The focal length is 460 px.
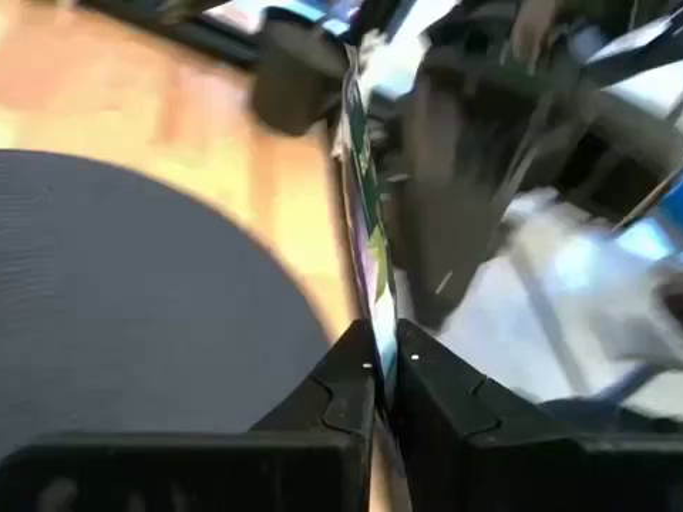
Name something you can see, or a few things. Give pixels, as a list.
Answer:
- sachet (362, 199)

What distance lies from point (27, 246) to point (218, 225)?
13.9cm

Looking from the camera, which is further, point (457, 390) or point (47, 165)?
point (47, 165)

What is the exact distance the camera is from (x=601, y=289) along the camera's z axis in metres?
2.496

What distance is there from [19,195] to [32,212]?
16 millimetres

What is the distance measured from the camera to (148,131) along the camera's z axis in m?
0.416

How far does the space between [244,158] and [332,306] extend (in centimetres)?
17.9

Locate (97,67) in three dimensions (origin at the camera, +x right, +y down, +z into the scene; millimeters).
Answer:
(-233, -180, 432)

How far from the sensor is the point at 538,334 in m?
1.936

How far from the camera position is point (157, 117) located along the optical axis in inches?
17.09

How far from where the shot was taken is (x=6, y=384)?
0.238 metres

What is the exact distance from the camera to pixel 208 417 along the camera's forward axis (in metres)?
0.283

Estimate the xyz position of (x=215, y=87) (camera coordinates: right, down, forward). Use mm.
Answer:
(-142, -189, 514)

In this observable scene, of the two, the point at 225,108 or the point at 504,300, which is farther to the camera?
the point at 504,300

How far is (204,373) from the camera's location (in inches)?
11.78

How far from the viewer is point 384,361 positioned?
91 mm

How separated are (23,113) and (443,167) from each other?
0.357 meters

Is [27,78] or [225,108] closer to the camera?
[27,78]
